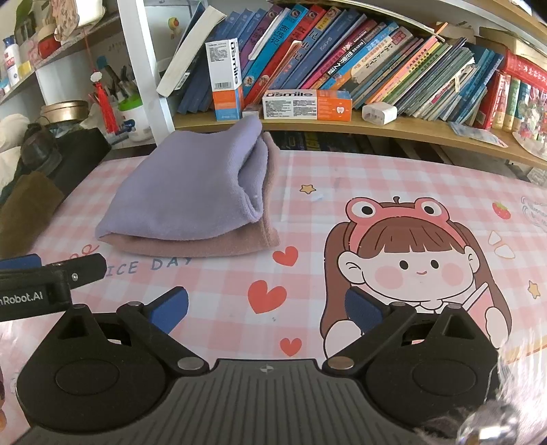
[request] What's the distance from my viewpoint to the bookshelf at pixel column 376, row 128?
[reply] 14.1in
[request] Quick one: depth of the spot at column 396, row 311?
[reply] 3.1in
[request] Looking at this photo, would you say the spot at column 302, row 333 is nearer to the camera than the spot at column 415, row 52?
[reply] Yes
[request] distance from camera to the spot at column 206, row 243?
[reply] 9.4in
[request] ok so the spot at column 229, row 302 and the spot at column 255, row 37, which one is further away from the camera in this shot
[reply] The spot at column 255, row 37
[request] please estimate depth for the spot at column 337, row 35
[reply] 12.4in
